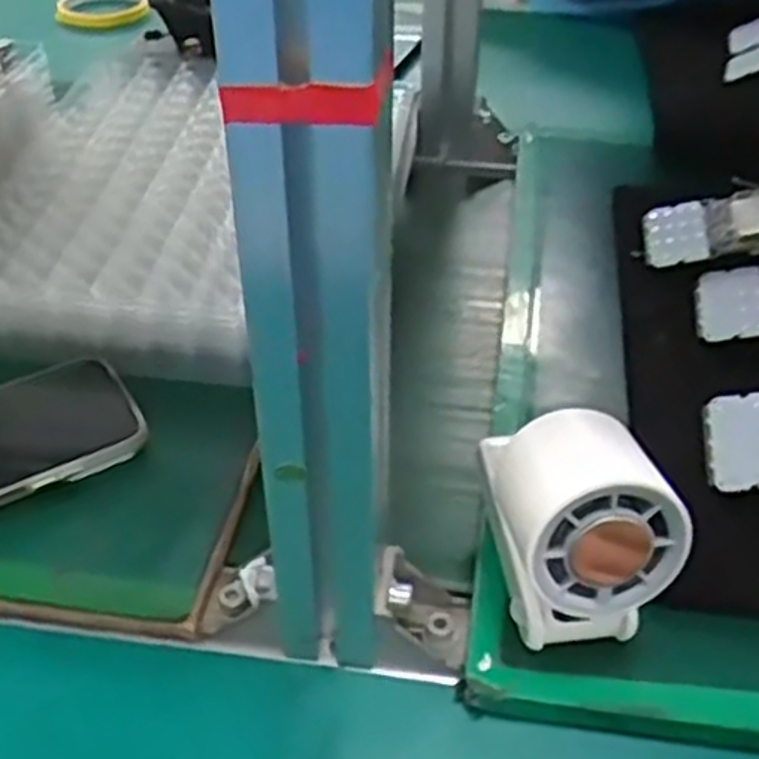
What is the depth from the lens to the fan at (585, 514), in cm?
38.9
